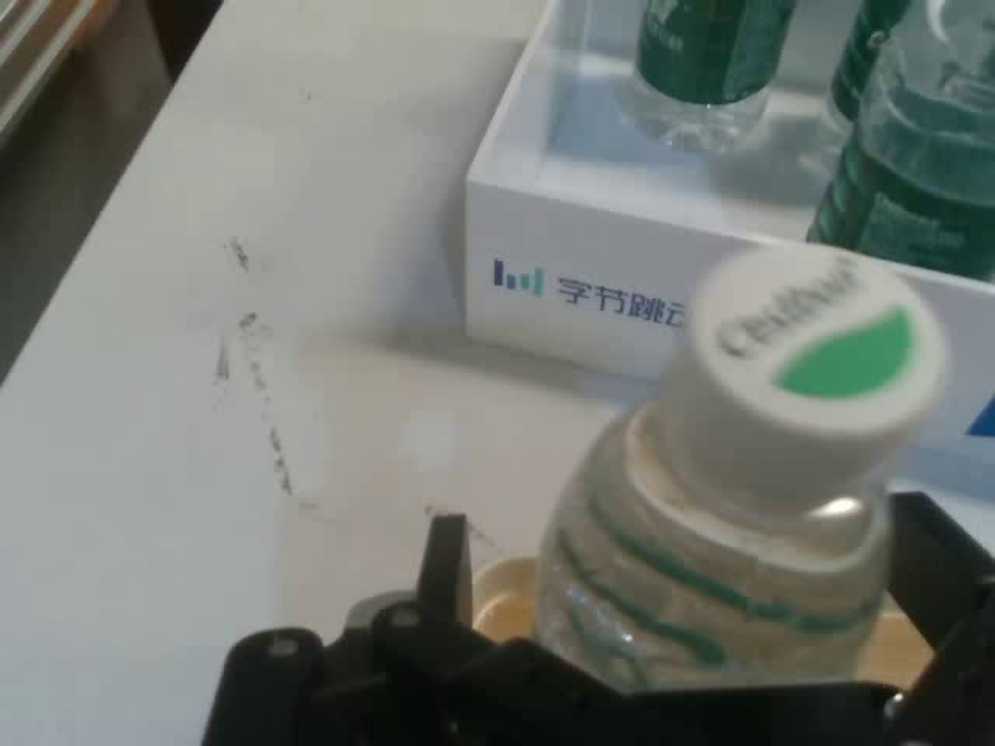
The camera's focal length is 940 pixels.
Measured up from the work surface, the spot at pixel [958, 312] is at 3 inches.
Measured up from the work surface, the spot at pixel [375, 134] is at 0 inches.
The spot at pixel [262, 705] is 7 inches above the work surface.
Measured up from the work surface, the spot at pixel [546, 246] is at 2 inches.
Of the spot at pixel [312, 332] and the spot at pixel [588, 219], the spot at pixel [588, 219] is higher.
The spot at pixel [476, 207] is 3 inches above the work surface.
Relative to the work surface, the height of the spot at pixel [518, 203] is 3 inches.
